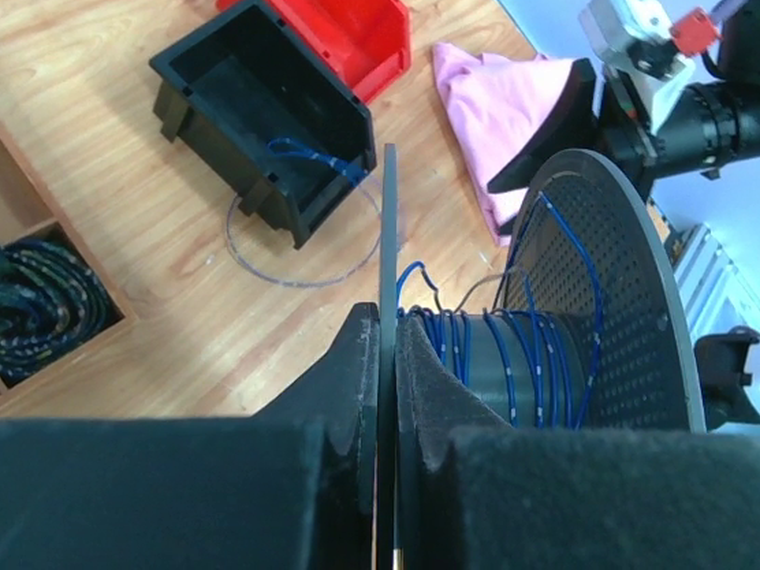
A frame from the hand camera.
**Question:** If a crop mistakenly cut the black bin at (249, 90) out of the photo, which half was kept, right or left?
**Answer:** right

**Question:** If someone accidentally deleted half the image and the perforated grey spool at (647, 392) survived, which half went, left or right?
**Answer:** left

